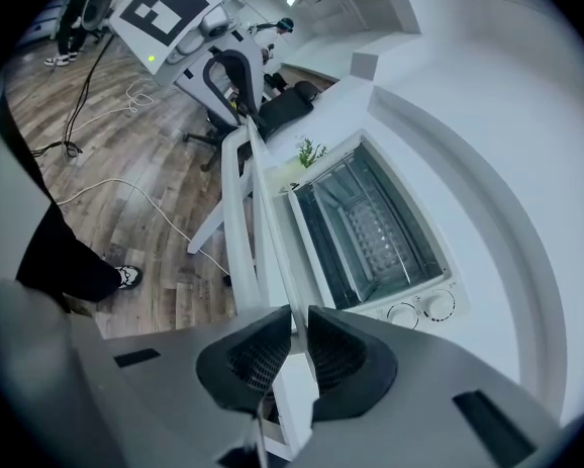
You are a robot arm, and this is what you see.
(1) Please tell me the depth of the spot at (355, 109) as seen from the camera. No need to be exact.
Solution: About 93 cm.
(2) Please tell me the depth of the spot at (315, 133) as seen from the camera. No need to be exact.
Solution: About 107 cm.
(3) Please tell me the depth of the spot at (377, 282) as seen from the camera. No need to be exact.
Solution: About 41 cm.
